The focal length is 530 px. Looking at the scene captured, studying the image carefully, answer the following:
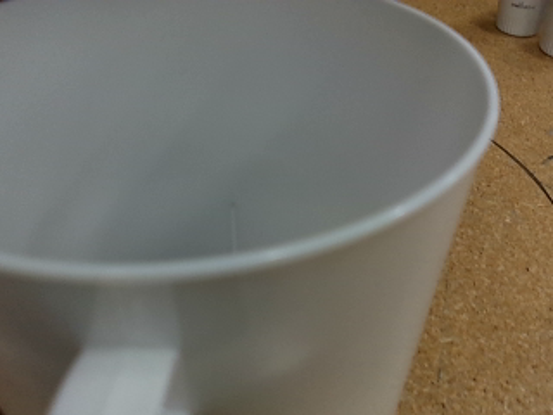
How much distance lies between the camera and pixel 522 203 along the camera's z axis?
27.4cm

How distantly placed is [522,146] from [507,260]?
0.10m

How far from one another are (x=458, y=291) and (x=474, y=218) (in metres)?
0.05

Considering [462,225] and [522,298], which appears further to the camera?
[462,225]

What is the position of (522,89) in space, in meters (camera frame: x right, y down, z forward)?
(0.161, -0.080, 0.362)

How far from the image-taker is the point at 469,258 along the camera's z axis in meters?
0.25

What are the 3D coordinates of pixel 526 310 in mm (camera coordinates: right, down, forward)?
(101, 43, 224)

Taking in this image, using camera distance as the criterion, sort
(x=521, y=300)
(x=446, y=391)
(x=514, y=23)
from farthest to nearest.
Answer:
1. (x=514, y=23)
2. (x=521, y=300)
3. (x=446, y=391)

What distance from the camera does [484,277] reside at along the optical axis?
23.7cm

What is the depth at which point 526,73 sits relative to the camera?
378 millimetres

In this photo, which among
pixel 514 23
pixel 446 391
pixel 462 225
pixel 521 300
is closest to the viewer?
pixel 446 391

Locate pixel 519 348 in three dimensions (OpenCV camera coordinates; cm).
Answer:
(9.2, 5.6, 21.1)

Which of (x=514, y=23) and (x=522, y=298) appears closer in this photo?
(x=522, y=298)

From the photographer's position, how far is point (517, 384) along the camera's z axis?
199 millimetres

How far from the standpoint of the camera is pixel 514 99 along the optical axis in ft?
1.15

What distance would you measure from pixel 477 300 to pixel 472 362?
0.104 ft

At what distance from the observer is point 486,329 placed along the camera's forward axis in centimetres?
21.7

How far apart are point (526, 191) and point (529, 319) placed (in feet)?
0.28

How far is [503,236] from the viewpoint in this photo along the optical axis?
257 mm

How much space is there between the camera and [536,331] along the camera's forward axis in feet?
0.71

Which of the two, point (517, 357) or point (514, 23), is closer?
point (517, 357)

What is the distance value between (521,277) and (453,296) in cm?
3.4

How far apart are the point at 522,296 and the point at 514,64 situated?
0.22 m
